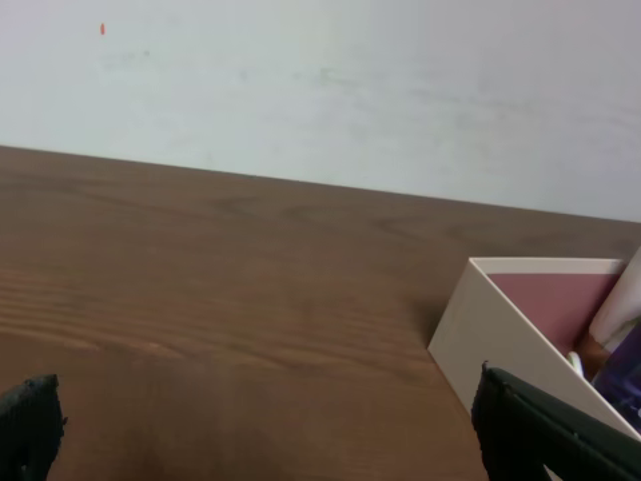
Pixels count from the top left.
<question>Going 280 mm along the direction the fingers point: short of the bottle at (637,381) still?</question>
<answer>no</answer>
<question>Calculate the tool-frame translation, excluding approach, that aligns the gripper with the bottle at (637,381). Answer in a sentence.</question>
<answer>Move the gripper 257 mm right and 141 mm down.</answer>
